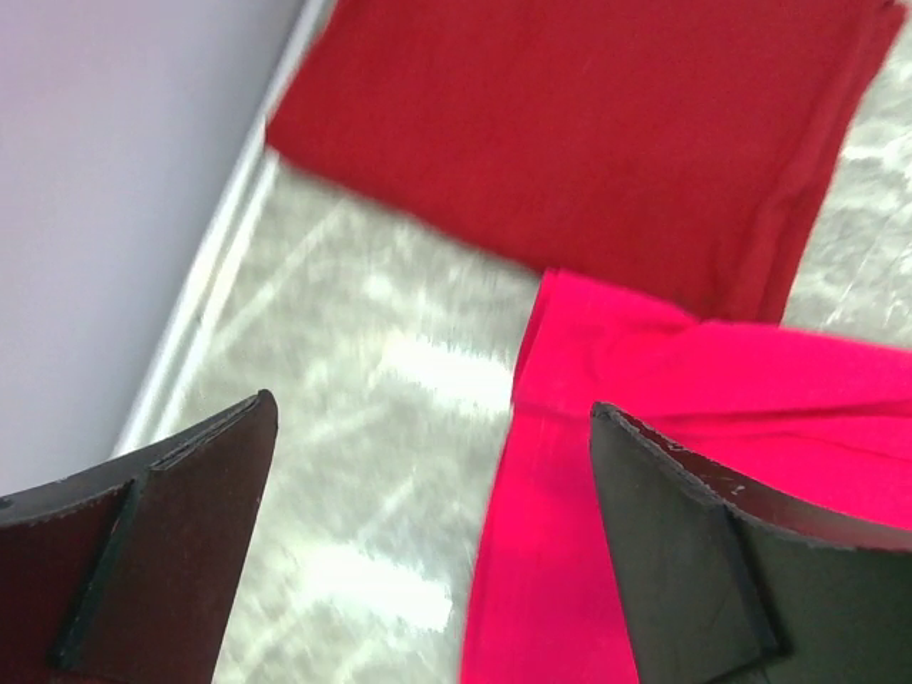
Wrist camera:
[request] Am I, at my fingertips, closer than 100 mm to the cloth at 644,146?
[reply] No
